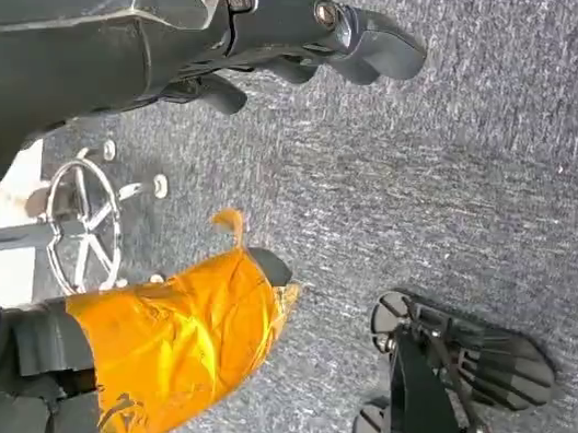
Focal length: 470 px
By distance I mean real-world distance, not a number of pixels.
How far apart, point to point, are the spot at column 508, row 201 and the spot at column 210, row 174?
The real-world distance between the spot at column 508, row 201 and the spot at column 210, row 174 is approximately 51.8 centimetres.
The spot at column 347, row 364 or the spot at column 210, row 174, farther from camera?
In this photo, of the spot at column 347, row 364 and the spot at column 210, row 174, the more distant one is the spot at column 210, row 174.
Report the depth value at the spot at column 466, row 41.
The picture puts the spot at column 466, row 41 at a depth of 56.7 centimetres.
How far away does the spot at column 508, row 201 sit from the point where this was shot?
The spot at column 508, row 201 lies at roughly 55.4 centimetres from the camera.
Taking depth into account, what's the distance between the spot at column 466, row 41 and the spot at column 229, row 166?
From the spot at column 466, row 41 to the spot at column 229, row 166 it is 44.4 centimetres.
Of the spot at column 229, row 166 and the spot at column 482, row 217, which lies nearer to the camera?
Of the spot at column 229, row 166 and the spot at column 482, row 217, nearest the camera position is the spot at column 482, row 217.
Depth of the spot at column 180, row 161 from the viewer?
The spot at column 180, row 161 is at a depth of 91.2 centimetres.
